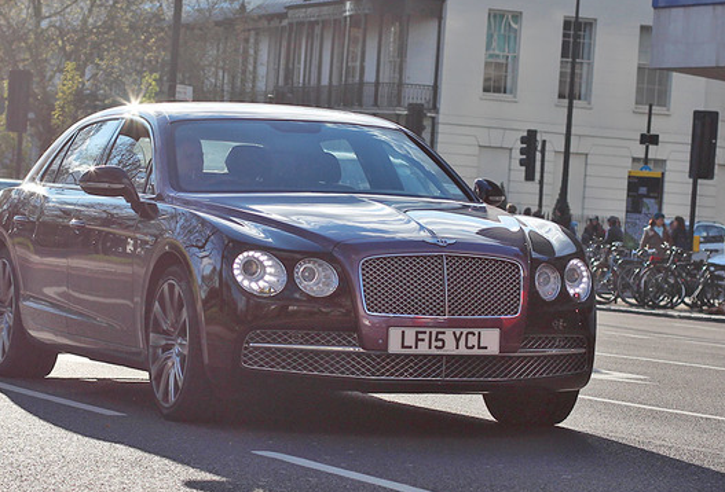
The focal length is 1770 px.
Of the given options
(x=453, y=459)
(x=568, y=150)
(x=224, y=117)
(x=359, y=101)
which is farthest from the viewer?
(x=359, y=101)

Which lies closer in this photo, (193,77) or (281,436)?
(281,436)

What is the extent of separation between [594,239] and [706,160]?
813cm

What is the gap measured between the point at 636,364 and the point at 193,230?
7.25 m

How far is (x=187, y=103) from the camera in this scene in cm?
1033

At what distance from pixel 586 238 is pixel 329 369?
33.7m

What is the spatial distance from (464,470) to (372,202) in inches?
81.5

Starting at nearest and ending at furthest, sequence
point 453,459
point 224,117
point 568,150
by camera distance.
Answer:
1. point 453,459
2. point 224,117
3. point 568,150

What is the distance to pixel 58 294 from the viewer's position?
1016 centimetres

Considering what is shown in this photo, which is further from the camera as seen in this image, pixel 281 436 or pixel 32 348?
pixel 32 348

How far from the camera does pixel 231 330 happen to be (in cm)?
813

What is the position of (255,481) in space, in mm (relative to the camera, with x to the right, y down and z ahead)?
(-415, 911, 6823)

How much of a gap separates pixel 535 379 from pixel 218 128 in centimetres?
243

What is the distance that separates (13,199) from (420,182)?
2970 millimetres

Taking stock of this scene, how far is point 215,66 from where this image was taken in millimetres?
59625

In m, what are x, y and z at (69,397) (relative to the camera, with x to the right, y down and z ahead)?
(-1.63, 0.85, 9.81)

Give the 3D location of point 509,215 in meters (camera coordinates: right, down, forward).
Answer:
(0.79, -0.17, 9.44)

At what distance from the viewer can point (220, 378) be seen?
8.21 m

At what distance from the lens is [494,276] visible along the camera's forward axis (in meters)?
8.36

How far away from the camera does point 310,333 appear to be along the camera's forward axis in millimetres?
8115

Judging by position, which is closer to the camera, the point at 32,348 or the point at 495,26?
the point at 32,348

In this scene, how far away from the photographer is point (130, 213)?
9.39 m

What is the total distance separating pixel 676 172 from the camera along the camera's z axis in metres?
55.9
